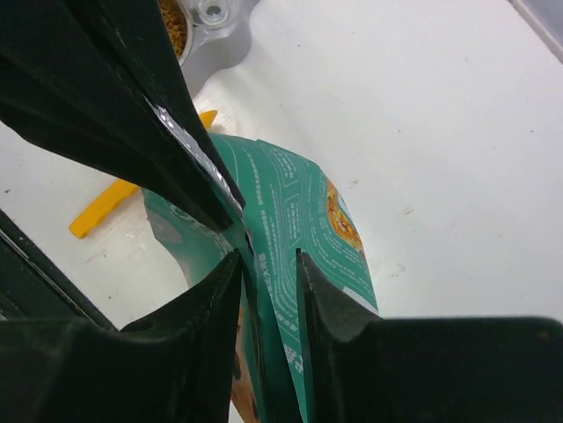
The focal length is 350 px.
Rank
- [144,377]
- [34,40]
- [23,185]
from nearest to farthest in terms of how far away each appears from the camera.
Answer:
[144,377]
[34,40]
[23,185]

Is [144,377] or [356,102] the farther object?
[356,102]

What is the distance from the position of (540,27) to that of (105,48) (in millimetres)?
622

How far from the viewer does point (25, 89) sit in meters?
0.098

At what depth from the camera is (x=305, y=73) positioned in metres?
0.464

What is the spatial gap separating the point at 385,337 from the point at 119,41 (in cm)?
8.8

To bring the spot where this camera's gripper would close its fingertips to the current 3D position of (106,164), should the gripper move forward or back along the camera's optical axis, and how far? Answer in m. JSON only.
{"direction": "back", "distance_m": 0.027}

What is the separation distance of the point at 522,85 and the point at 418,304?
0.345m

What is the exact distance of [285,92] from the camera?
1.513 feet

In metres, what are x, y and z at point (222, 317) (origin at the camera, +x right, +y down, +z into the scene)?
(-0.017, 0.028, 0.093)

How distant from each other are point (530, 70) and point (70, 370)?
63.1 cm

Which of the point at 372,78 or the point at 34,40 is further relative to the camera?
the point at 372,78

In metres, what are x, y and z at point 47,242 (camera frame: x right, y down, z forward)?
(-0.299, 0.037, 0.433)

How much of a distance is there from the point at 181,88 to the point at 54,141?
0.055 m

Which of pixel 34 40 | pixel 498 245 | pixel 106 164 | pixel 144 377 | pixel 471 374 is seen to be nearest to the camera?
pixel 471 374

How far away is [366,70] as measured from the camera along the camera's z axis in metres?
0.471

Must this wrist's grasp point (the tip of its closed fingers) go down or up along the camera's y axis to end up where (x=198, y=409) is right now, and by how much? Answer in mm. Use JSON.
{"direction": "down", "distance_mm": 21}

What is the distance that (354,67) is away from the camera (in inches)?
18.48

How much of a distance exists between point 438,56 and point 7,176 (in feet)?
1.947

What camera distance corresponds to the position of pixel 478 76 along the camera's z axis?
48.4 centimetres

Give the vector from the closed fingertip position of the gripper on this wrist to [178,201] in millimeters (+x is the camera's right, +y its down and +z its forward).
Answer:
(-31, -24, -29)

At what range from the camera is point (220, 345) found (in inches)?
3.57

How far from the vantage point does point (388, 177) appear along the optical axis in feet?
1.544

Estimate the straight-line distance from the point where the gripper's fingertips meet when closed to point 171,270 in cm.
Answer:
33.1

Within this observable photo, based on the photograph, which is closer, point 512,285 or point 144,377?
point 144,377

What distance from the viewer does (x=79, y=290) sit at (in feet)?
1.436

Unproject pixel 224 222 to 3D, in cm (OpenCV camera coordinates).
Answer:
(-2.1, 0.3, 12.4)
